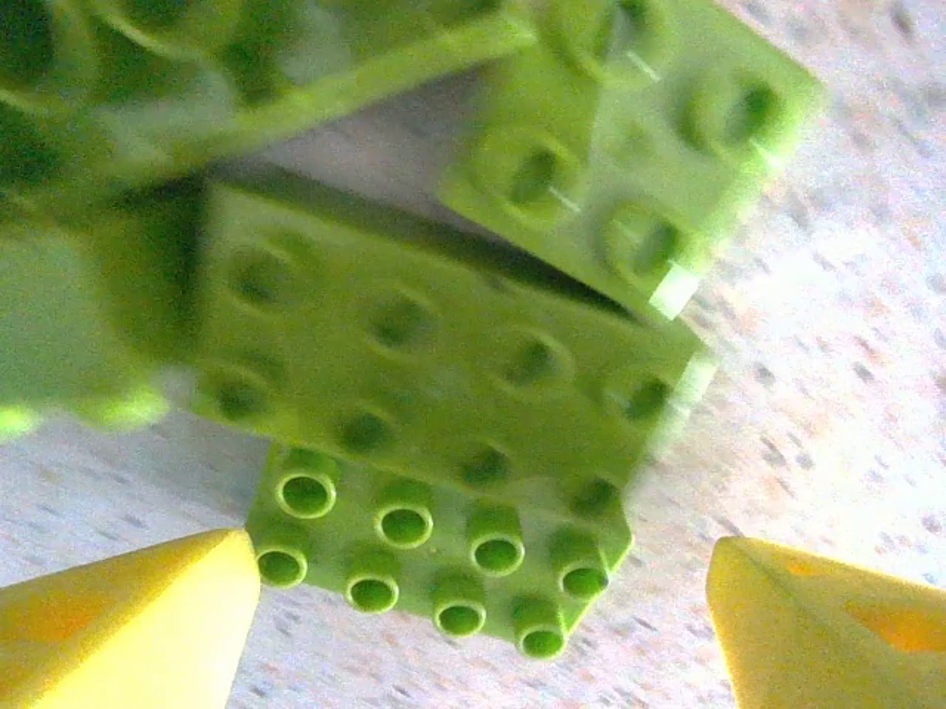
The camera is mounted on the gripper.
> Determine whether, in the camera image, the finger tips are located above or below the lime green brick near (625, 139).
below
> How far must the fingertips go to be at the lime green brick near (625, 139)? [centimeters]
6.7
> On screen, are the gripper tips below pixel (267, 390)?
yes
